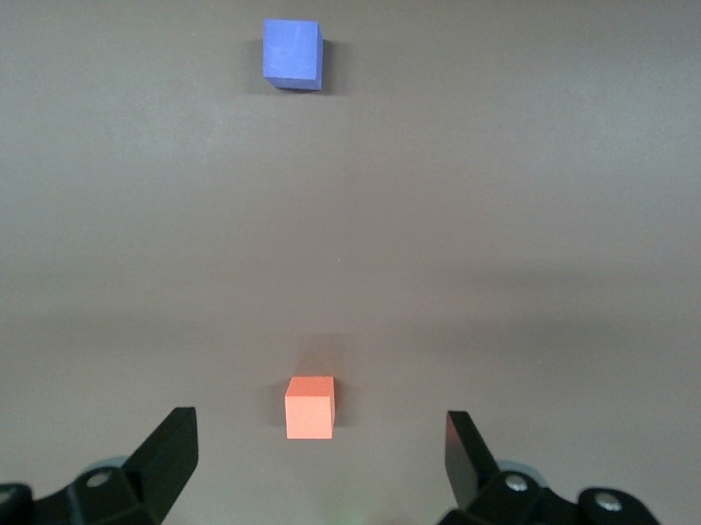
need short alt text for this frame Two colored objects on gray, gripper below
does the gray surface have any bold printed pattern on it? No, it's mostly plain gray with soft shadows and faint tonal variation.
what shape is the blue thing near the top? Cube-like block
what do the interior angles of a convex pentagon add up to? They add up to 540 degrees.
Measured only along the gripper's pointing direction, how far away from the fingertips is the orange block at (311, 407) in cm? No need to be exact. 38 centimetres
